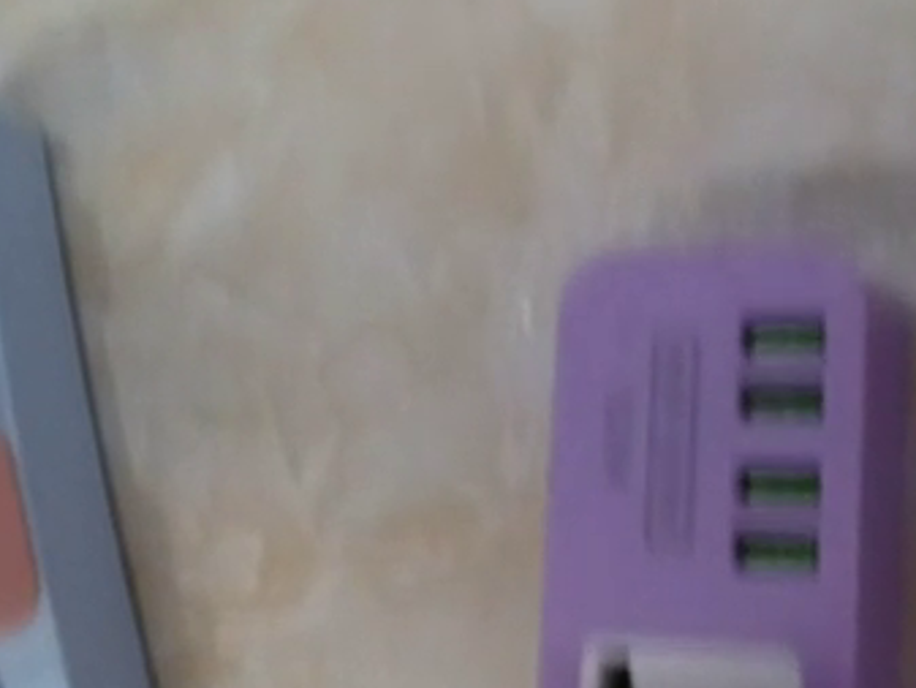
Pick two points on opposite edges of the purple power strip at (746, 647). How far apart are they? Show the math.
True size ~ 5.4 cm
Opposite edges: (545, 639), (898, 654)
Apparent size = sqrt((898 - 545)**2 + (654 - 639)**2) = 353 px
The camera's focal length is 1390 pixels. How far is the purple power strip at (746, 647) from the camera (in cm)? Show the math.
Depth = focal length * true size / apparent size = 1390 * 5.4 / 353 = 21.3 cm
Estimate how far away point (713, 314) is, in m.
0.202
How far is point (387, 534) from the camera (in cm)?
25.4
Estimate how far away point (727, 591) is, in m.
0.196
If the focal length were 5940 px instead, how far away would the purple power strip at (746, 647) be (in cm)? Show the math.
Depth = focal length * true size / apparent size = 5940 * 5.4 / 353 = 90.9 cm
